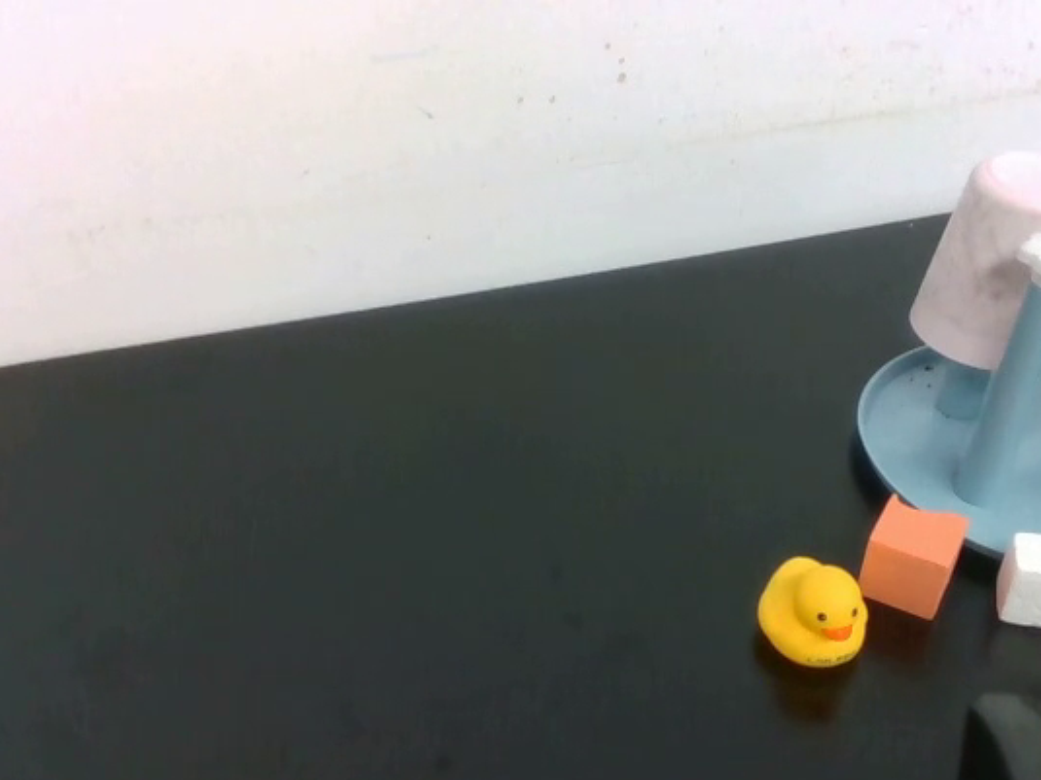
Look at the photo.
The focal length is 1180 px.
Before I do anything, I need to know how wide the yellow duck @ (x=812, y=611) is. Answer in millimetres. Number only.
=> 47
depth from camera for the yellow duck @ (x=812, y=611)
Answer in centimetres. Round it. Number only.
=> 51
